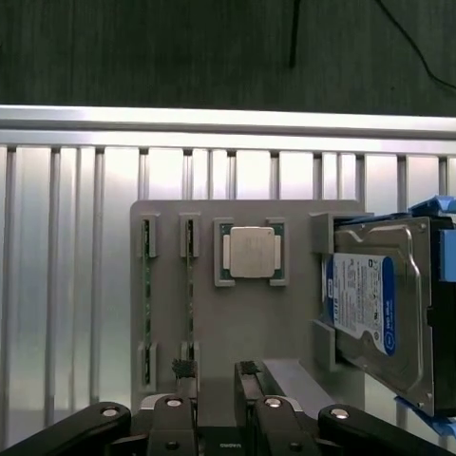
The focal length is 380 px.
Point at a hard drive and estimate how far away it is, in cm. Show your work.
Location: (398, 318)
Edge pixels: (396, 217), (400, 395)
Apparent size = sqrt((400 - 396)^2 + (395 - 217)^2) = 178 px
Actual size ≈ 10.2 cm
Distance from the camera = focal length * actual size / apparent size = 380 * 10.2 / 178 = 21.8 cm
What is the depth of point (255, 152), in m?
0.343
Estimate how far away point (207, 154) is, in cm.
34.2
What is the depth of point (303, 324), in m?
0.332
